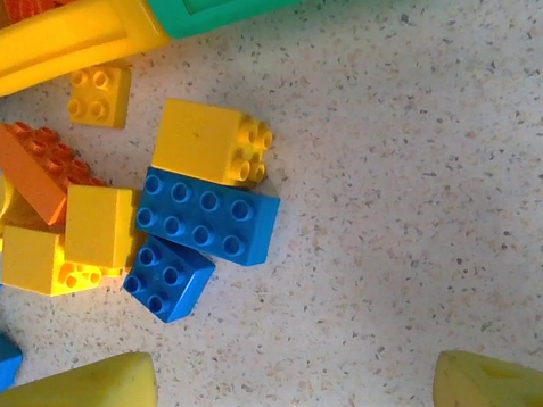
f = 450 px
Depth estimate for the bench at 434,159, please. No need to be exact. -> 18 cm
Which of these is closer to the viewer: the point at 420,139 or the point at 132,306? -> the point at 420,139
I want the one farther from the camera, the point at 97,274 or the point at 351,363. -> the point at 97,274
